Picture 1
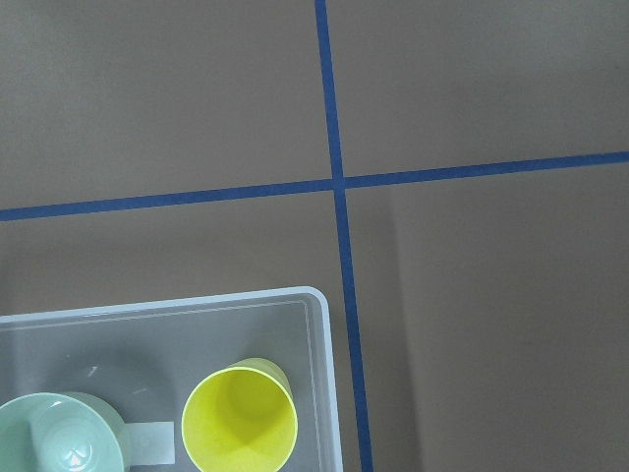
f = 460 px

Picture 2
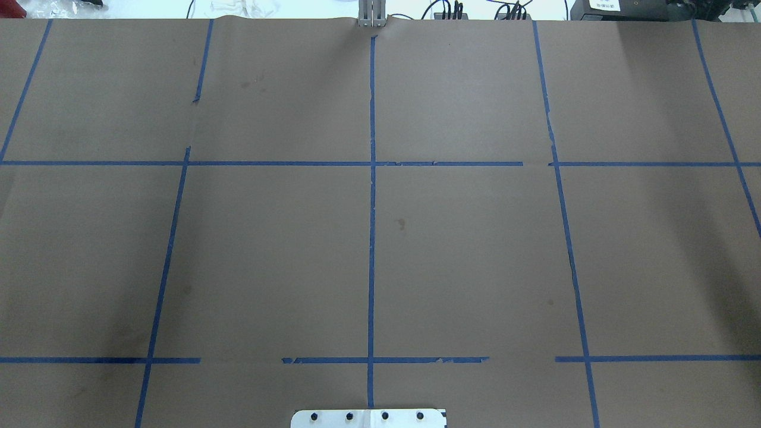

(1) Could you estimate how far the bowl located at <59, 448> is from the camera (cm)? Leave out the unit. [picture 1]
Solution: 37.8
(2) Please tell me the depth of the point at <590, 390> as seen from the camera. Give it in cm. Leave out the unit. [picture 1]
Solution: 38.6
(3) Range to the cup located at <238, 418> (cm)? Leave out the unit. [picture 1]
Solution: 37.5
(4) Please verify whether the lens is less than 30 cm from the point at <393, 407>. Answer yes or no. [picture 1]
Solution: no
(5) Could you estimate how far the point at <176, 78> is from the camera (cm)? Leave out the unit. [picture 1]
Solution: 39.8
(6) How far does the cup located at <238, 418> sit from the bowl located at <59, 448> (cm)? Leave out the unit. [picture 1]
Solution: 15.2
